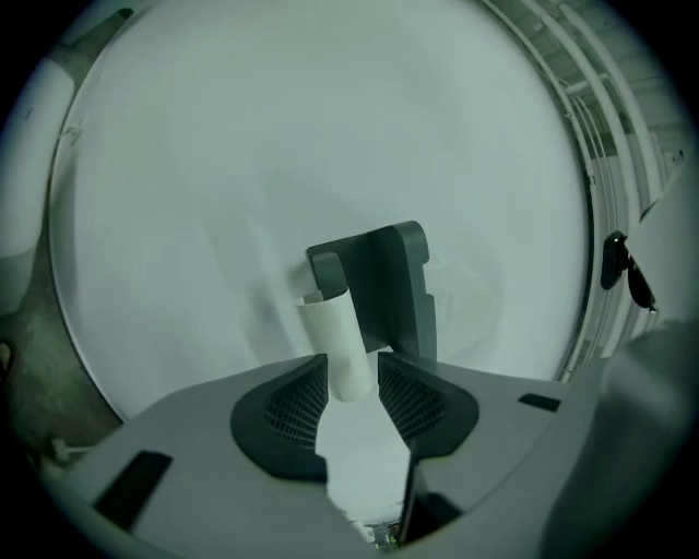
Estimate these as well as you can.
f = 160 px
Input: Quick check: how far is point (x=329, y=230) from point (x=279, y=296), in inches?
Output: Somewhere around 4.0 in.
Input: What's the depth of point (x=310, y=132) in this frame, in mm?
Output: It's roughly 160 mm from the lens.
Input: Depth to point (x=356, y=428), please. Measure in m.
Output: 0.262 m from the camera.
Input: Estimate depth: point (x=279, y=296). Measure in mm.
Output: Maybe 192 mm.
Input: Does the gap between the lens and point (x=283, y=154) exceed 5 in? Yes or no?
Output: yes
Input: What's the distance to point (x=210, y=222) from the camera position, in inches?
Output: Looks like 6.2 in.
